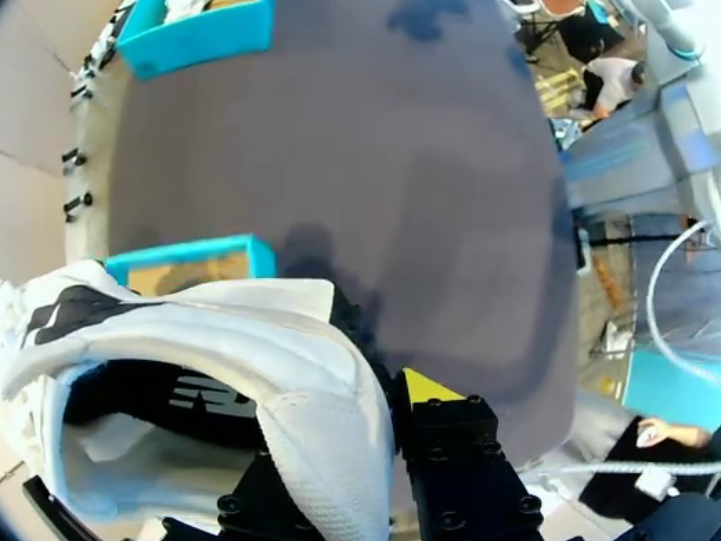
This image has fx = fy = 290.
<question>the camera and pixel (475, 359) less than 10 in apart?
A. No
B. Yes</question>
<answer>A. No</answer>
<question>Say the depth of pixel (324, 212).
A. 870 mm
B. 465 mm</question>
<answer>B. 465 mm</answer>
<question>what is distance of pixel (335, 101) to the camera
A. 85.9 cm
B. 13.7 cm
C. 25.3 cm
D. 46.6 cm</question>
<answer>D. 46.6 cm</answer>
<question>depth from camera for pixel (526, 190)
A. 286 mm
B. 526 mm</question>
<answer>B. 526 mm</answer>
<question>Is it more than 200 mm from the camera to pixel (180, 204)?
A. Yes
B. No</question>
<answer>A. Yes</answer>
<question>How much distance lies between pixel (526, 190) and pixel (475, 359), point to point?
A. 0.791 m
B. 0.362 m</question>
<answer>B. 0.362 m</answer>
